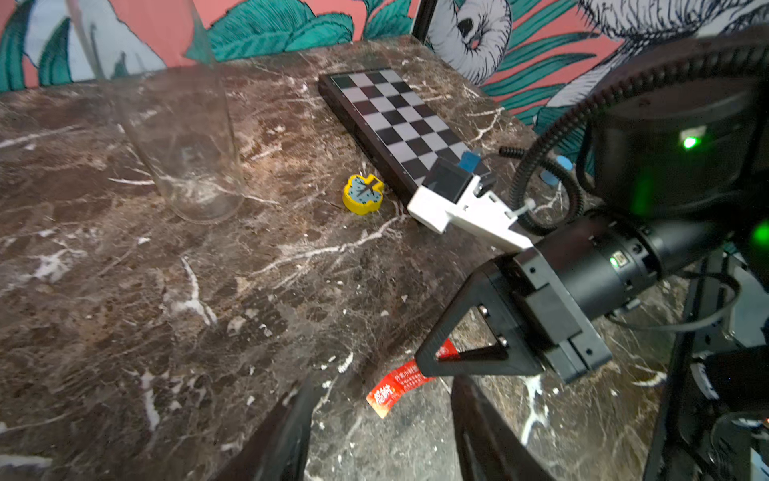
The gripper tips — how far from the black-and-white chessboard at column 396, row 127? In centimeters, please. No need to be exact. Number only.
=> 36
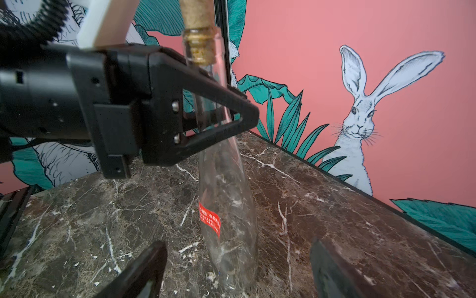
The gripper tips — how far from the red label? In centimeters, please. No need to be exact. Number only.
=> 8
